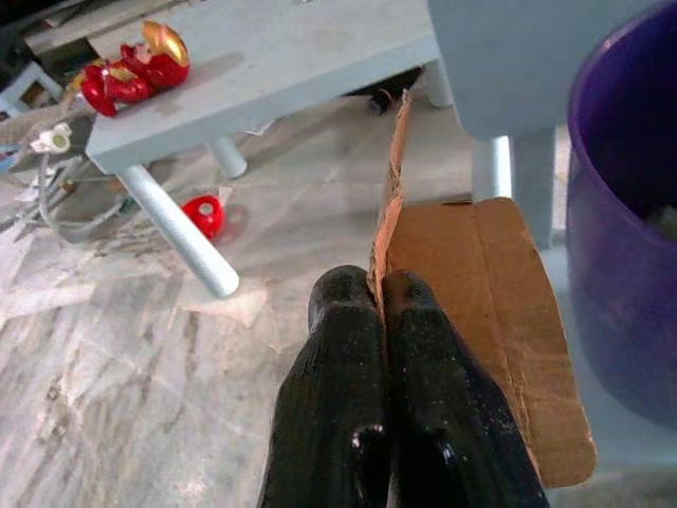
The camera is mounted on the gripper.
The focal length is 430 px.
the spot at pixel (113, 114) camera depth (cm) = 78.9
the spot at pixel (110, 238) camera depth (cm) = 136.6
the spot at pixel (237, 193) camera depth (cm) = 130.7
the spot at pixel (183, 356) camera depth (cm) = 101.8
the spot at pixel (281, 339) camera depth (cm) = 96.5
the spot at pixel (46, 248) camera depth (cm) = 144.4
